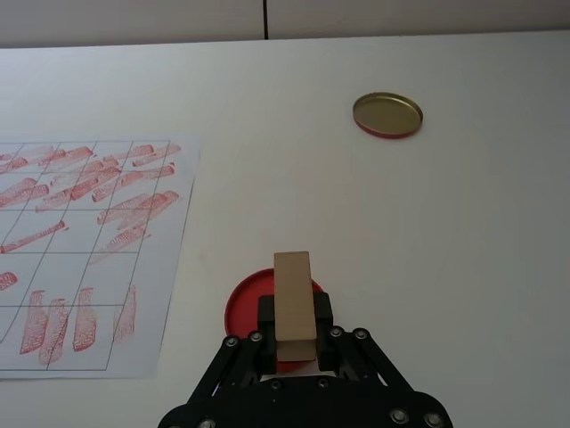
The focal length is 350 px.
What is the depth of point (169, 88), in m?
0.363
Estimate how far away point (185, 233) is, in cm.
26.2
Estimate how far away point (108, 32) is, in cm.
40.9
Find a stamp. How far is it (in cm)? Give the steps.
Position in the image: (293, 289)
Edges: (292, 251), (297, 361)
Size in the image = √((297 − 292)² + (361 − 251)²) = 110 px
Actual size ≈ 5.1 cm
Distance from the camera = focal length × actual size ÷ size in the image = 350 × 5.1 ÷ 110 = 16.2 cm
